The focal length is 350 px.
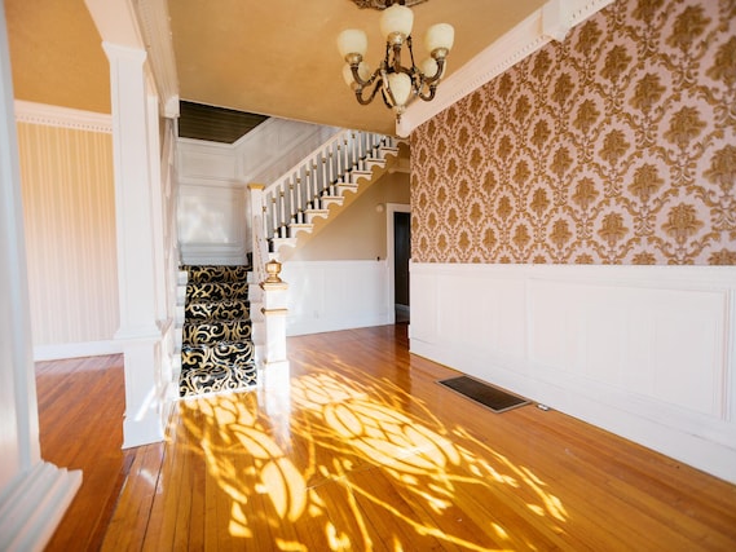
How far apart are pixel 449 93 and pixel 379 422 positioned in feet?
10.3

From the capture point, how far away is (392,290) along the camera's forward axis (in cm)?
628

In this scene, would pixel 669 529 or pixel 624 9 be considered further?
pixel 624 9

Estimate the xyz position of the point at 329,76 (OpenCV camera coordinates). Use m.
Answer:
(-0.36, -1.89, 3.37)

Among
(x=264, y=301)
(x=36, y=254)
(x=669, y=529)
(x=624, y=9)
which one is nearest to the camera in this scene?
(x=669, y=529)

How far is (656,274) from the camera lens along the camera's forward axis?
6.56ft

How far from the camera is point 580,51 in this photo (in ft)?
7.74

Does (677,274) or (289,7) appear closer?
(677,274)

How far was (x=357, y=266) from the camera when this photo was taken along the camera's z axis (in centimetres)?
598

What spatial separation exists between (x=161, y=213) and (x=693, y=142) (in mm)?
3376

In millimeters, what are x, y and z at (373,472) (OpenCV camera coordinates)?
(31, 1067, 1922)

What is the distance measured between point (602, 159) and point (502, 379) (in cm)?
188

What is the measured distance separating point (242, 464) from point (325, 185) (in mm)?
4095

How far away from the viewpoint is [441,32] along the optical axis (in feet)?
5.63

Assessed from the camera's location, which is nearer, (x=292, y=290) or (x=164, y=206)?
(x=164, y=206)

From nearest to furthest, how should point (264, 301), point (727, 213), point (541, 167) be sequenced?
1. point (727, 213)
2. point (541, 167)
3. point (264, 301)

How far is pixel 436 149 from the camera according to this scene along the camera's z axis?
385 cm

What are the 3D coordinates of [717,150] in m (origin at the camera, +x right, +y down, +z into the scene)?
(1.78, -0.64, 1.75)

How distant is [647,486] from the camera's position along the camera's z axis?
68.0 inches

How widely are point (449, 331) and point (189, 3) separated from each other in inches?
135

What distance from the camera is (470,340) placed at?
11.3 ft

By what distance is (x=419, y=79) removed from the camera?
1928 mm

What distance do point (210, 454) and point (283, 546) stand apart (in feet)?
3.08
